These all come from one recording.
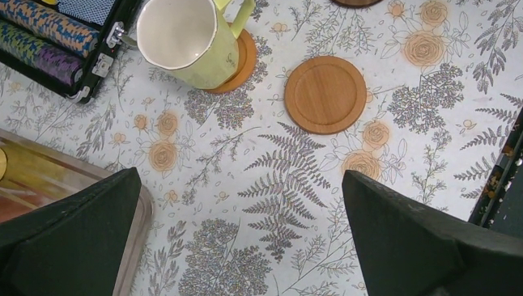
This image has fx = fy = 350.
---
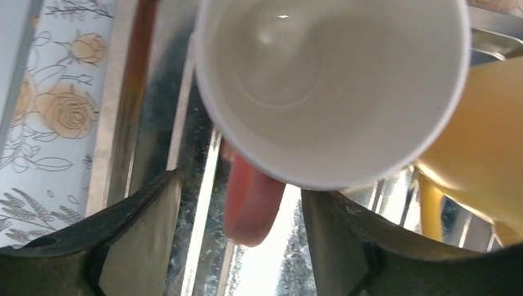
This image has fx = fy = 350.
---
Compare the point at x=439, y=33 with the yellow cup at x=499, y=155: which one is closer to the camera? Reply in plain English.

The closer one is the point at x=439, y=33.

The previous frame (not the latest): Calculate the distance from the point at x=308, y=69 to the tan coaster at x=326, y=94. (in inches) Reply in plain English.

Around 1.4 inches.

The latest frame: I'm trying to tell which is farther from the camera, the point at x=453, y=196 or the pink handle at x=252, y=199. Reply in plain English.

The point at x=453, y=196.

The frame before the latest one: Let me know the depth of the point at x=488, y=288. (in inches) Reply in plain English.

Approximately 2.5 inches.

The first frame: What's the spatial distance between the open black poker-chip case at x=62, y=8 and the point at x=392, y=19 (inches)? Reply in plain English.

16.9 inches

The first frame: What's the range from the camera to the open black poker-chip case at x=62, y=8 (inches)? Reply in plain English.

About 18.0 inches from the camera.

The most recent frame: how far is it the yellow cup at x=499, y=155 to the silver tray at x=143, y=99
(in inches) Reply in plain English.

Roughly 6.7 inches in a straight line.

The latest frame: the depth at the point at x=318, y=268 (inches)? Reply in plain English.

Roughly 4.6 inches.

